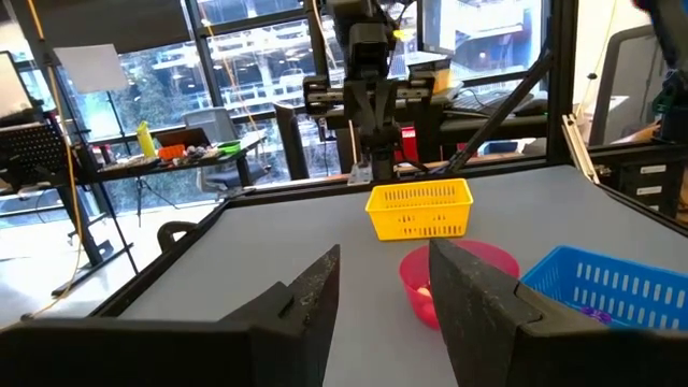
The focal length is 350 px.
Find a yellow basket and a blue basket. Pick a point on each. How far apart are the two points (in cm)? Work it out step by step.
Yellow basket: at (416, 210), depth ≈ 50.4 cm
Blue basket: at (634, 290), depth ≈ 29.7 cm
Difference across the image ≈ 16.0 cm
Depth difference = 50.4 - 29.7 = 20.7 cm
Straight-line distance = √(difference across the image² + depth difference²) = √(16.0² + 20.7²) = 26.2 cm
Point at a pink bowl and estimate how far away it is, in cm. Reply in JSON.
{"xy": [414, 268], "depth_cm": 40.4}
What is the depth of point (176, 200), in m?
3.575
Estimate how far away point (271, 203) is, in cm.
83.3
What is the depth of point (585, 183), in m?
0.641
